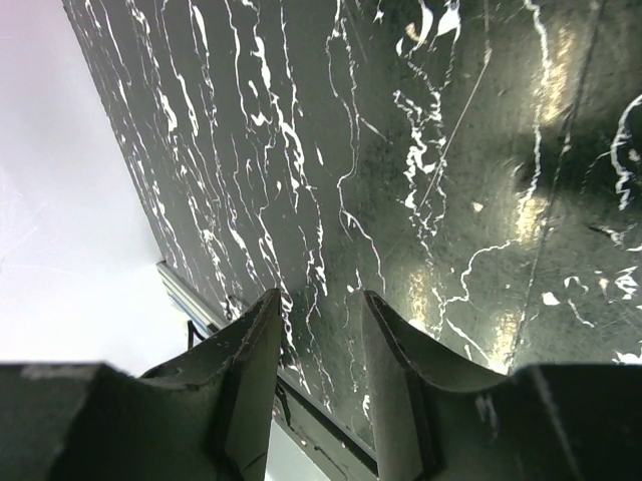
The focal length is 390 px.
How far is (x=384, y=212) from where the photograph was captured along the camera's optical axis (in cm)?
21.6

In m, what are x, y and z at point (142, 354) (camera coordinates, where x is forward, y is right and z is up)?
(0.818, -0.381, -0.230)

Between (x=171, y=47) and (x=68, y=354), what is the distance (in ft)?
2.09

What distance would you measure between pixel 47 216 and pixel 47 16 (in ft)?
0.92

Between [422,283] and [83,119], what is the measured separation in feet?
1.95

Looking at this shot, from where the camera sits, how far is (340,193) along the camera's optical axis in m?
0.24

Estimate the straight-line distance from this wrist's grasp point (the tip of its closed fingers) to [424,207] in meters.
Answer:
0.08

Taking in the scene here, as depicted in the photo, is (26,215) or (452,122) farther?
(26,215)

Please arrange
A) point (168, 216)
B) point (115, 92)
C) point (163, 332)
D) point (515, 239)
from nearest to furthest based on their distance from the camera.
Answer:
1. point (515, 239)
2. point (115, 92)
3. point (168, 216)
4. point (163, 332)

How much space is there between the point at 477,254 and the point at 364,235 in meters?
0.07

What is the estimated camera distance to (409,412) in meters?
0.07

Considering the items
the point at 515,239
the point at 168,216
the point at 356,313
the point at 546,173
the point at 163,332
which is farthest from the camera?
the point at 163,332

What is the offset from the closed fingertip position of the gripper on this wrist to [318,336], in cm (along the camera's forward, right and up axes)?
(20.2, -0.4, -6.2)

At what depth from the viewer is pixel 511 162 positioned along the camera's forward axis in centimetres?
15.1

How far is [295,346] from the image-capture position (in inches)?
15.97

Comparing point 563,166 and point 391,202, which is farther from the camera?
point 391,202

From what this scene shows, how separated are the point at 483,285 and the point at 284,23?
0.17 metres

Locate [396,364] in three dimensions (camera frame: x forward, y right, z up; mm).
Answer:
(79, 14, -24)

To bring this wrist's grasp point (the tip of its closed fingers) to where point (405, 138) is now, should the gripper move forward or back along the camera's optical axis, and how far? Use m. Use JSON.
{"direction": "forward", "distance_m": 0.034}

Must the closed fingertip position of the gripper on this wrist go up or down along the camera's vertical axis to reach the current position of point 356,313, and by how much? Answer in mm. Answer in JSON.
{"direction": "down", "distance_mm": 30}

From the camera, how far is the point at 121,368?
2.614 feet

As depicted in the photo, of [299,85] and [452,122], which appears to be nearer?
[452,122]

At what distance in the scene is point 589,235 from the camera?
0.463ft

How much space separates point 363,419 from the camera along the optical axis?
1.179ft

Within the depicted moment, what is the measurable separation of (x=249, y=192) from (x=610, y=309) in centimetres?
25.8

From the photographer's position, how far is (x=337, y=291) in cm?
29.2

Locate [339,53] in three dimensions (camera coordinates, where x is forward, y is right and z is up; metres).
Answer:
(0.190, 0.007, 0.093)
